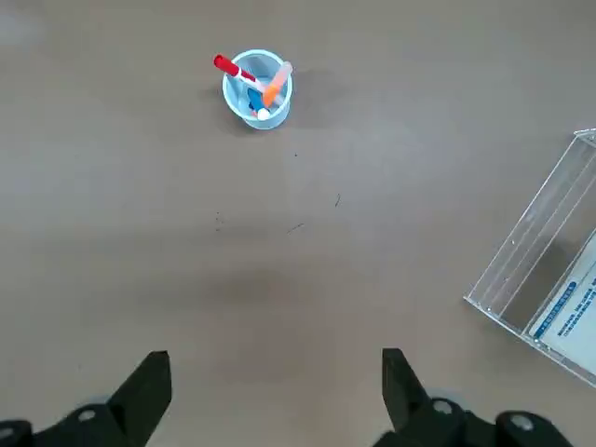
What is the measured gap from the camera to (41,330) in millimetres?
611

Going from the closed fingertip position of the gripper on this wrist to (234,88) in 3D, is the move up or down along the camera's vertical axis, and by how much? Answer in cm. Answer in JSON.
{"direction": "up", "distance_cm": 24.5}

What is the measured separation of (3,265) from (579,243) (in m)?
0.95

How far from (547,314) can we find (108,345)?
0.68 metres

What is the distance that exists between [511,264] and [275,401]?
45.5 centimetres

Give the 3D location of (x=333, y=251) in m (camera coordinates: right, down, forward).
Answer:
(0.056, 0.043, 0.586)

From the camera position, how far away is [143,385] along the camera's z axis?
0.12 m

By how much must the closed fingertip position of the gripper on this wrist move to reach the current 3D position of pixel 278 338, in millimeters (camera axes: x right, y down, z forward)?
(-26, 136, 448)

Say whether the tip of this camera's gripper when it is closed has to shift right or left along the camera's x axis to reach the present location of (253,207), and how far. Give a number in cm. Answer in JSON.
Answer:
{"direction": "left", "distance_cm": 6.4}

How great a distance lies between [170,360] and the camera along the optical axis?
2.008 feet

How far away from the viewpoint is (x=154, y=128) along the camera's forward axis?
571 millimetres

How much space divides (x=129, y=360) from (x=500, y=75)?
76.0cm

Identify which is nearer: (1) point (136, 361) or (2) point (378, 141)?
(2) point (378, 141)

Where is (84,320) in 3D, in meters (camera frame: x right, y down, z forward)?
(-0.365, 0.163, 0.607)

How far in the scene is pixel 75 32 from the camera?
1.829ft

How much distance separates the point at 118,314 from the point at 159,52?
0.43 meters

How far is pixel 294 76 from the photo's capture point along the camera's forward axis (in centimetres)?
55.7

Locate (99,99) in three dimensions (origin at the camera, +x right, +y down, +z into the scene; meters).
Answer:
(-0.317, -0.200, 0.567)

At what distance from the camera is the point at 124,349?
612 millimetres

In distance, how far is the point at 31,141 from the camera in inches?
22.71

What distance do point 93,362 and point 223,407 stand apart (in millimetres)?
236

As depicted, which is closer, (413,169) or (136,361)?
(413,169)

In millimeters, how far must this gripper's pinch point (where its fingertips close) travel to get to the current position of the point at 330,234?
433

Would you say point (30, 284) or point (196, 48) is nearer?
point (196, 48)

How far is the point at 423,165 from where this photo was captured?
0.57m
